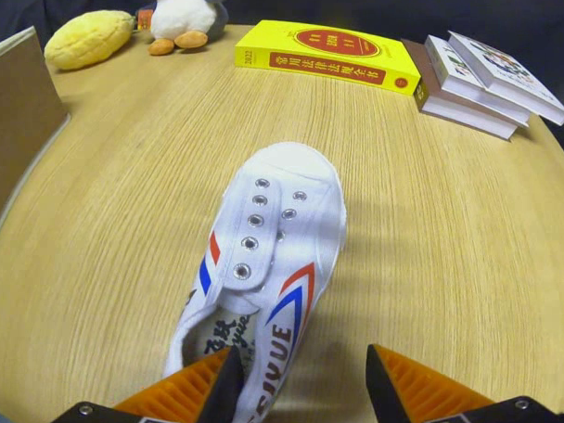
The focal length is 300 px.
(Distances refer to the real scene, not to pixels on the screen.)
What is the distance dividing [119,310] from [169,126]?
22.0cm

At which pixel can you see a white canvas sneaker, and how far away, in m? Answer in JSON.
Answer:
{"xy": [264, 255], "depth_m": 0.168}

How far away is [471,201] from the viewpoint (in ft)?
0.884

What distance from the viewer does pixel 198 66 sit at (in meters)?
0.395

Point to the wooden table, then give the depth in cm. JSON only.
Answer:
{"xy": [487, 255], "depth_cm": 23.1}

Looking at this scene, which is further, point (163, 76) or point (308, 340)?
point (163, 76)

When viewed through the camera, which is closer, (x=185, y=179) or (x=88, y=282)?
(x=88, y=282)

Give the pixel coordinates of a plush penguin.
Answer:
(181, 5)

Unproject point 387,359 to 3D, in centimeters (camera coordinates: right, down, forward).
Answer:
(4.8, 7.8, 12.0)

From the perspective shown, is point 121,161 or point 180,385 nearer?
point 180,385

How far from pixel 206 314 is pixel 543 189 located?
0.433 metres

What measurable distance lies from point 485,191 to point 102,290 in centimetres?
38.1

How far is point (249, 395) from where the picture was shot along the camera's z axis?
0.124m

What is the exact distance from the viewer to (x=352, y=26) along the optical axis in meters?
0.554

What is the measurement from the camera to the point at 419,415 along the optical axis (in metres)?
0.072

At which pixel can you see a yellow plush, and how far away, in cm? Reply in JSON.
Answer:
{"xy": [88, 39], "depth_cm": 34.8}

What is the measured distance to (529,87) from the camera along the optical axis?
29.0cm

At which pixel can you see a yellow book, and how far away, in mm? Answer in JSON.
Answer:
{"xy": [329, 56], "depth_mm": 359}

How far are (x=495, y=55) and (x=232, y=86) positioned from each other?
45.4 cm

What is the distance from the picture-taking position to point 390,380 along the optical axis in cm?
10.1

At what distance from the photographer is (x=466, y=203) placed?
0.267 meters

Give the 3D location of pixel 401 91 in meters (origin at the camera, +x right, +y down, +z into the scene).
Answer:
(0.166, -0.201, 0.382)
